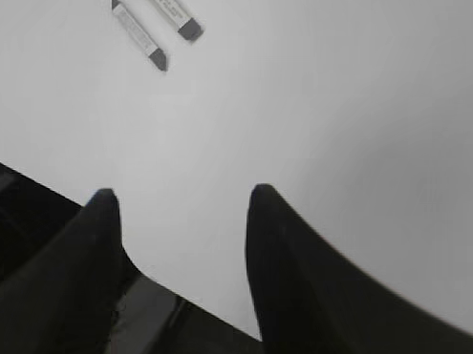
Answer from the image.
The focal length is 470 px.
Input: Determine the left-right offset of the erasers located at 169,5 from the fingertips.
Output: 0.6 cm to the left
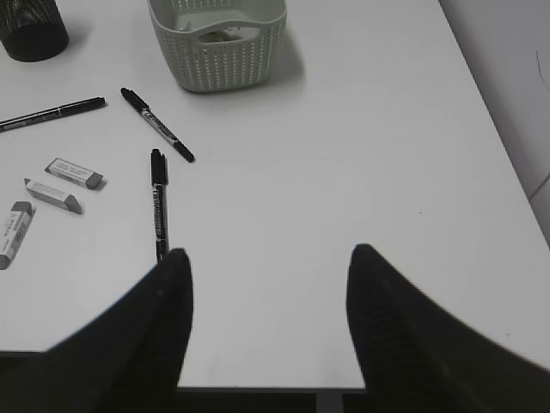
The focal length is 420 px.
Input: Determine the left-right offset of the basket located at 259,52 from the fingertips.
Output: 0.7 cm to the left
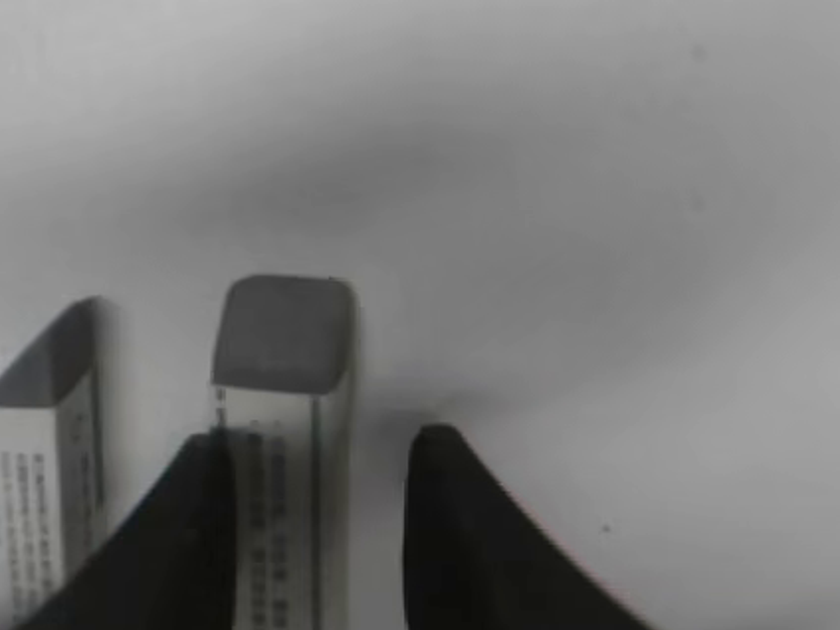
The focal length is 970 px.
Input: Determine the left-right offset of the grey eraser located at 284,520 from the fingertips.
Output: 0.5 cm to the left
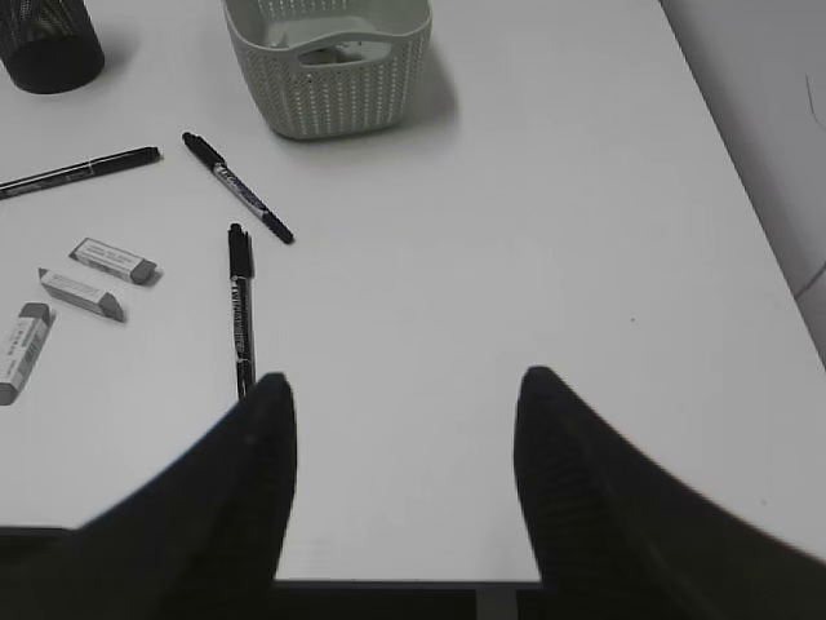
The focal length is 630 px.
Input: Determine the left-right offset of the pen located at 241,304 from the fingertips.
Output: 10.3 cm to the left
